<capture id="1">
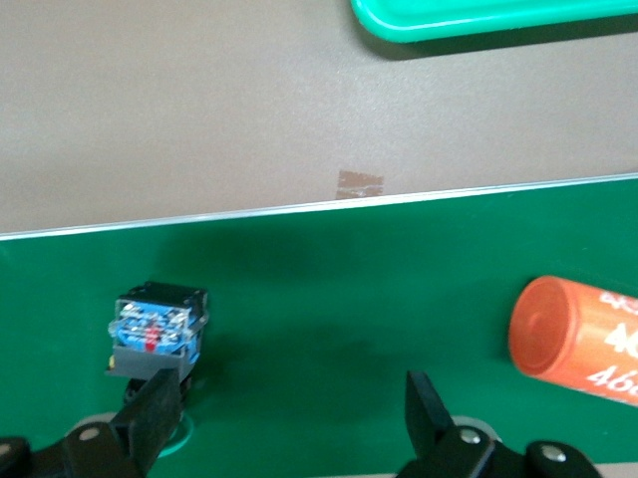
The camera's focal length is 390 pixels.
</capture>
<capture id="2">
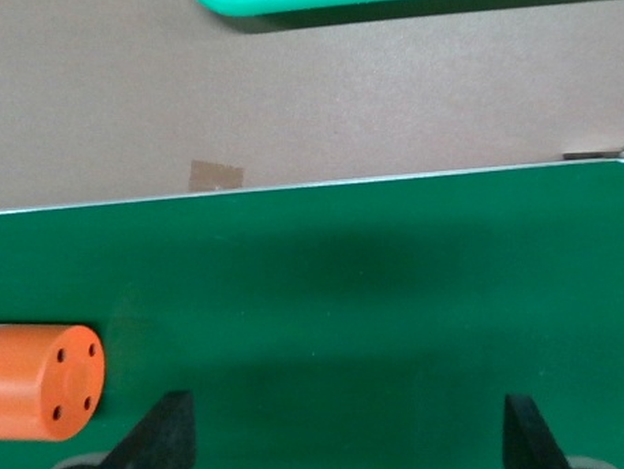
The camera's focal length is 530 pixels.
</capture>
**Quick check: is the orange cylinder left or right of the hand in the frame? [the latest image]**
left

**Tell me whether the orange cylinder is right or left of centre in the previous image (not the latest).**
right

